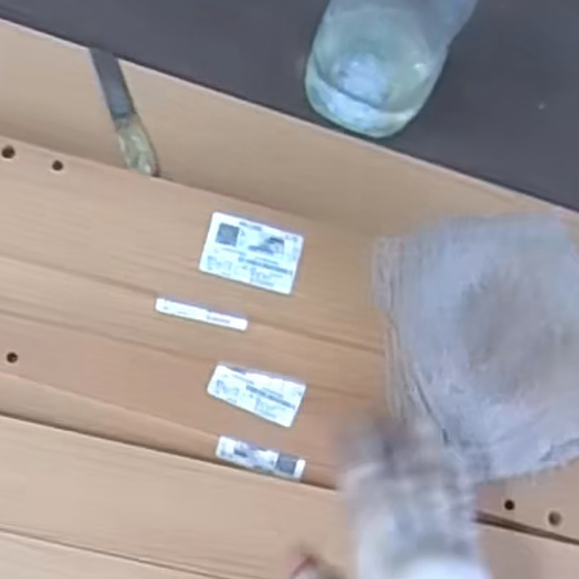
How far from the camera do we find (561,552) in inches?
22.03

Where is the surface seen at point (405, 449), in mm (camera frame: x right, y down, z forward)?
(63, 88, 469)

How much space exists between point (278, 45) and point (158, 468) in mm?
376

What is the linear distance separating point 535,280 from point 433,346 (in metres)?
0.081

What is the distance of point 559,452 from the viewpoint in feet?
1.809

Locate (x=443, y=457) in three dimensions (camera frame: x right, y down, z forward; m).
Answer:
(0.087, 0.096, 0.488)

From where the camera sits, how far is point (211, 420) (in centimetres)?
56.9

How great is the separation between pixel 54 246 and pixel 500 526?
1.122ft

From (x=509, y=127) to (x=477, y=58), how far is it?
0.057 m

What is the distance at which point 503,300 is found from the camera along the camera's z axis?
559 millimetres

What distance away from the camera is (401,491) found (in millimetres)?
451

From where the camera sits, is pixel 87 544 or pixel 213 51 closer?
pixel 87 544

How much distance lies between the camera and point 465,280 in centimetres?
55.7

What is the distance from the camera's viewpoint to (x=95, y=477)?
541 mm

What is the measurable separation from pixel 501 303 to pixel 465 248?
4.2cm

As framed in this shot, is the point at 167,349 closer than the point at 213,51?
Yes

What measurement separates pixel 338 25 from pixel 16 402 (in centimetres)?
32.9

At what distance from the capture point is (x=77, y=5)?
730 millimetres

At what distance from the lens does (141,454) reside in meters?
0.560

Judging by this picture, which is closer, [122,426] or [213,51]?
[122,426]

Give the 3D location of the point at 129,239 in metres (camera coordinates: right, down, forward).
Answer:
(-0.103, -0.031, 0.557)
